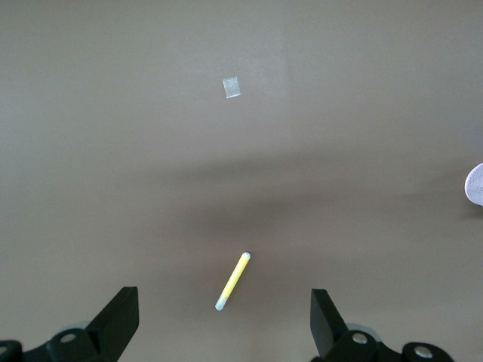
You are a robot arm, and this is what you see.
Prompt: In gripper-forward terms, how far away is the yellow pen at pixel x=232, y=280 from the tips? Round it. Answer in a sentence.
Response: Counting only the direction the gripper points, the yellow pen at pixel x=232, y=280 is ahead of the jaw tips by 38 cm.

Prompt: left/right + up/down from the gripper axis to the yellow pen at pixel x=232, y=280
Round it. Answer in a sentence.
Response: The in-plane displacement from the gripper axis to the yellow pen at pixel x=232, y=280 amounts to 1 cm left and 15 cm down.

